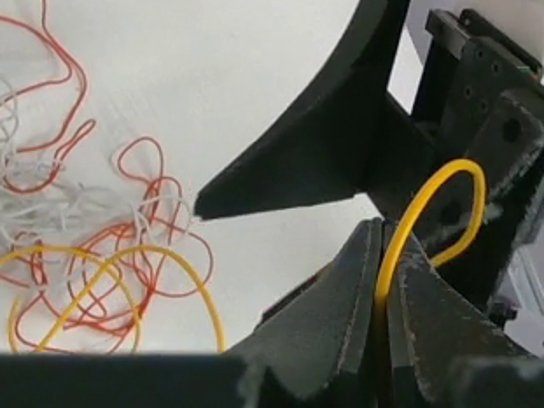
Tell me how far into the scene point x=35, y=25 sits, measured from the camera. 19 in.
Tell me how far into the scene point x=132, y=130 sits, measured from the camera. 21 in.
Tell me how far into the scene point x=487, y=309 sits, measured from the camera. 10 in.
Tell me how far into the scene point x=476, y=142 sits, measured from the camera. 9 in.
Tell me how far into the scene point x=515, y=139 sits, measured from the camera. 8 in.
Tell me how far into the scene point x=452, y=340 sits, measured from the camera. 3 in.
